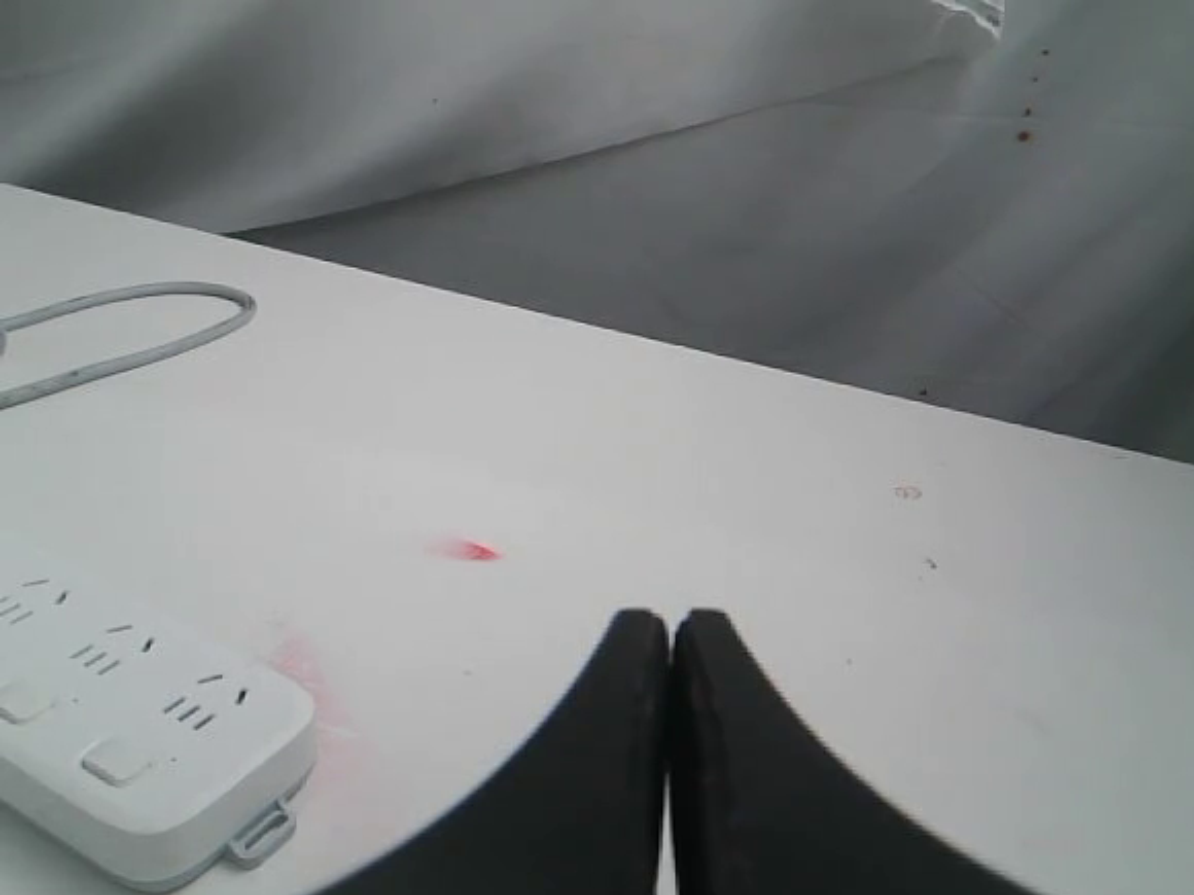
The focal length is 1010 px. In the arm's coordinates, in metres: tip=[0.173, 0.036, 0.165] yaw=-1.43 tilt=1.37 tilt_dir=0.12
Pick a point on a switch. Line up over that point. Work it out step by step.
Switch: at (116, 760)
Going straight down, the gripper lands: below the image
Offset right in the image ≈ -0.127 m
Offset up in the image ≈ 0.106 m
Image right, in the arm's axes = (cos(yaw), sin(yaw)) = (cos(-1.43), sin(-1.43)) = (0.140, -0.990)
Image up, in the arm's axes = (-sin(yaw), cos(yaw)) = (0.990, 0.140)
Move = offset right × image right + offset up × image up = -0.127 × (0.140, -0.990) + 0.106 × (0.990, 0.140) = (0.087, 0.141) m
Goal = tip + move = (0.173, 0.036) + (0.087, 0.141) = (0.260, 0.177) m
Distance to move = √(0.087² + 0.141²) = 0.166 m
Lined up before moving (within 0.02 m)? 0.166 ≥ 0.02, so no
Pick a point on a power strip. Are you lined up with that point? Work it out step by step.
Power strip: at (157, 749)
Going straight down, the gripper lands: below the image
Offset right in the image ≈ -0.119 m
Offset up in the image ≈ 0.111 m
Image right, in the arm's axes = (cos(yaw), sin(yaw)) = (cos(-1.43), sin(-1.43)) = (0.140, -0.990)
Image up, in the arm's axes = (-sin(yaw), cos(yaw)) = (0.990, 0.140)
Move = offset right × image right + offset up × image up = -0.119 × (0.140, -0.990) + 0.111 × (0.990, 0.140) = (0.093, 0.133) m
Goal = tip + move = (0.173, 0.036) + (0.093, 0.133) = (0.266, 0.169) m
Distance to move = √(0.093² + 0.133²) = 0.162 m
Lined up (within 0.02 m)? 0.162 ≥ 0.02, so no
